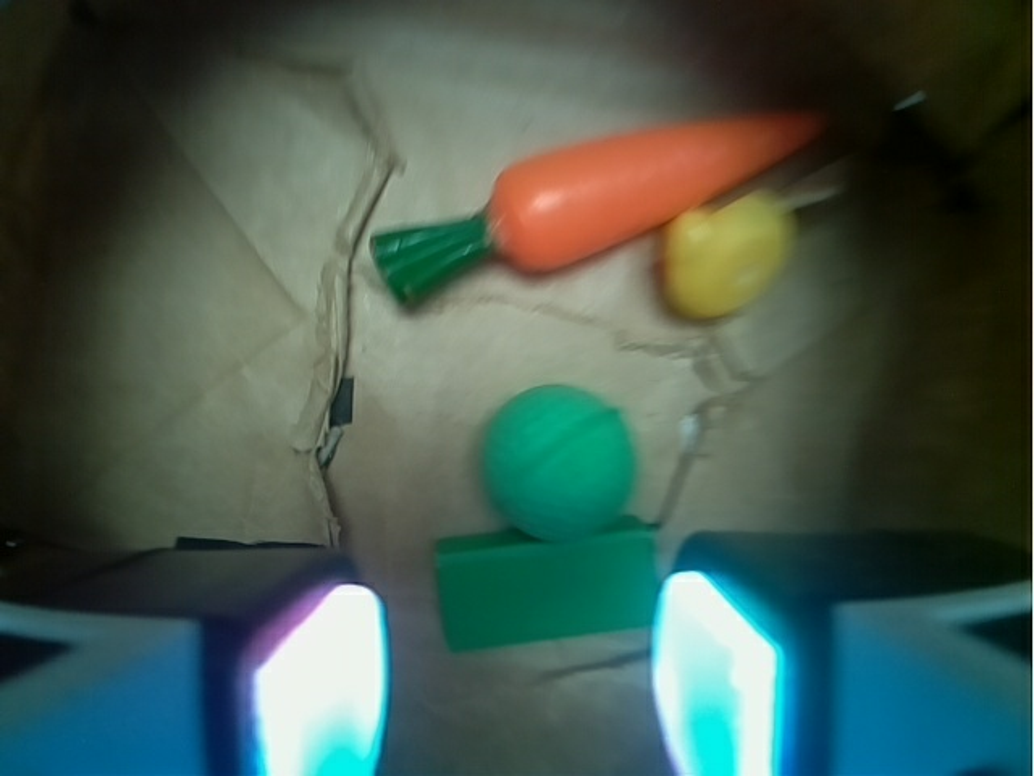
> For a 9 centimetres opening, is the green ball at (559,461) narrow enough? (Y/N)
Y
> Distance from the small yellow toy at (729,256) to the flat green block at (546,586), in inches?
Roughly 3.8 inches
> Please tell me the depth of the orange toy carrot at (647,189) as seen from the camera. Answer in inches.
Roughly 5.3 inches
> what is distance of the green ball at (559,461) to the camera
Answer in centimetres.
Roughly 12.5 centimetres
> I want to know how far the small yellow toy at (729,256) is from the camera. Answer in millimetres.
Roughly 131 millimetres
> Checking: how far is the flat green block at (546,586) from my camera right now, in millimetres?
Roughly 144 millimetres
